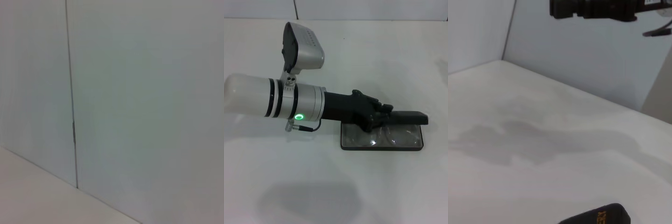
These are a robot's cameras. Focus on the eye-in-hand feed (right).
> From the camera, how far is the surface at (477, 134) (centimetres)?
approx. 47.5 cm
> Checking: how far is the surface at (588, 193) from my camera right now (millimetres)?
approx. 441 mm
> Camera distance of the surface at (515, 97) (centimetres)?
approx. 65.8 cm
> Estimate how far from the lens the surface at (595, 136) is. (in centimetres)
approx. 61.4 cm
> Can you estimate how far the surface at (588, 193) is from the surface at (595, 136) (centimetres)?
approx. 18.9 cm
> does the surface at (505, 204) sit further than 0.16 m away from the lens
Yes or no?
yes
